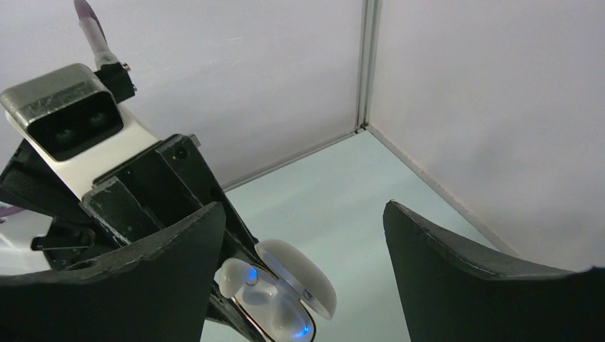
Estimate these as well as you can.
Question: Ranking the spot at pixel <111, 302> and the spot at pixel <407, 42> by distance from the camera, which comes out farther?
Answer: the spot at pixel <407, 42>

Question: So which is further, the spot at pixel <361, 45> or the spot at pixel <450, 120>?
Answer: the spot at pixel <361, 45>

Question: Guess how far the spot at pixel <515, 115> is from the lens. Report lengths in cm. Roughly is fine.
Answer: roughly 51 cm

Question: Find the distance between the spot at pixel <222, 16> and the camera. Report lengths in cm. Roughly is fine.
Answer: roughly 57 cm

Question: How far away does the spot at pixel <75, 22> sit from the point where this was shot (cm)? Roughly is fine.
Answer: roughly 47 cm

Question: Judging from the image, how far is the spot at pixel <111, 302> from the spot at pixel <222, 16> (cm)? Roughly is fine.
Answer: roughly 61 cm

